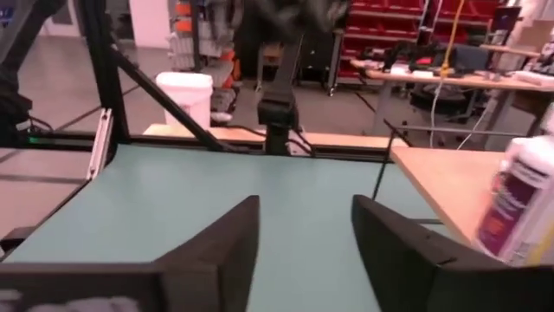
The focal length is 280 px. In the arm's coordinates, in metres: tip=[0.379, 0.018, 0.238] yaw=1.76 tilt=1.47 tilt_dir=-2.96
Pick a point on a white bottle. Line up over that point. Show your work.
White bottle: at (514, 237)
Where the gripper would land: below the picture
Gap right in the picture ≈ 0.173 m
Gap up in the picture ≈ 0.073 m
Picture right, in the arm's axes = (cos(yaw), sin(yaw)) = (cos(1.76), sin(1.76)) = (-0.188, 0.982)
Picture up, in the arm's axes = (-sin(yaw), cos(yaw)) = (-0.982, -0.188)
Move = gap right · picture right + gap up · picture up = 0.173 · (-0.188, 0.982) + 0.073 · (-0.982, -0.188) = (-0.104, 0.156) m
Goal = tip + move = (0.379, 0.018) + (-0.104, 0.156) = (0.275, 0.174) m
Length of the move = √((-0.104)² + 0.156²) = 0.187 m
Lined up before moving (within 0.02 m)? 0.187 ≥ 0.02, so no
